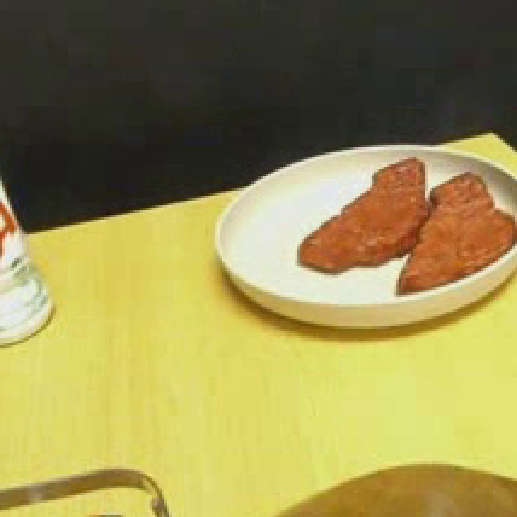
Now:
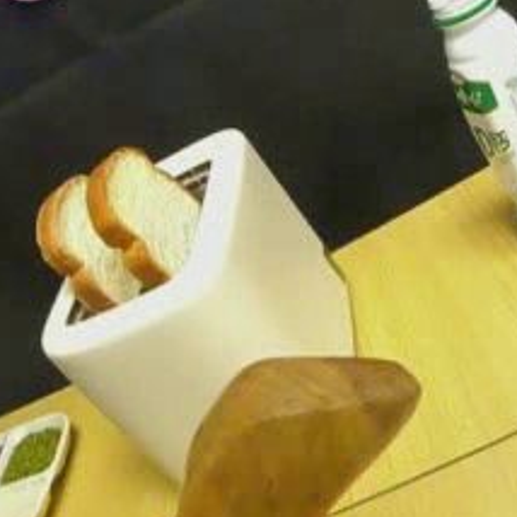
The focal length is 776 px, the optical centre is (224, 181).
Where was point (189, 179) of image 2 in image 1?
out of view
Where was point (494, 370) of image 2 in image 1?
out of view
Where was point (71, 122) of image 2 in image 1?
out of view
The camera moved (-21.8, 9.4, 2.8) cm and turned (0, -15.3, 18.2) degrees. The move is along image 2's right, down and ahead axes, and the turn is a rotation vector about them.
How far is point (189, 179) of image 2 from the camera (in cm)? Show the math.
In image 1: out of view, so can't triangulate
Estimated depth: about 52.4 cm
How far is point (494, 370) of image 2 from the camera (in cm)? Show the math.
In image 1: out of view, so can't triangulate
Estimated depth: about 42.9 cm
